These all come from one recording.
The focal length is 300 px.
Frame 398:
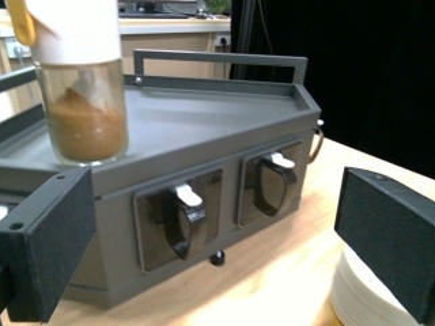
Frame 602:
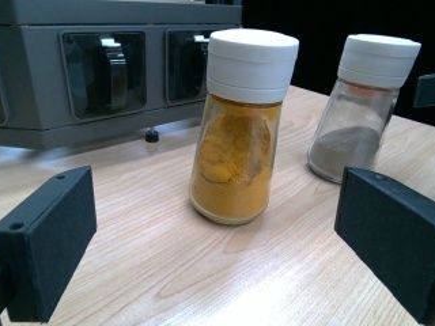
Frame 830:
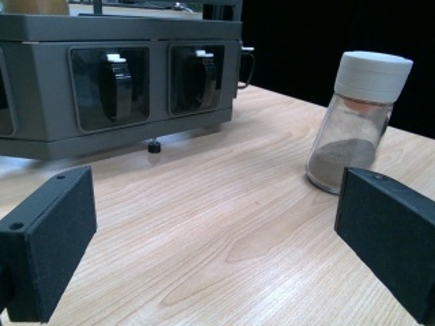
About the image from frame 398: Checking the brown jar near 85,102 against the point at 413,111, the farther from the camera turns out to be the point at 413,111.
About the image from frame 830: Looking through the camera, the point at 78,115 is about 26.3 centimetres away.
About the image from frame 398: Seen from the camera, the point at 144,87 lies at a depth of 41.9 centimetres.
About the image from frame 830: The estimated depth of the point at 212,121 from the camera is 39.0 centimetres.
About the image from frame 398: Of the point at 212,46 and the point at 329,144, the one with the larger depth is the point at 212,46.
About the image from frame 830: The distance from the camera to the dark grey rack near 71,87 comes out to 25.2 centimetres.
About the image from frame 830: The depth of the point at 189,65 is 32.7 centimetres.
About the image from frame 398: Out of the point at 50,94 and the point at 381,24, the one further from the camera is the point at 381,24.
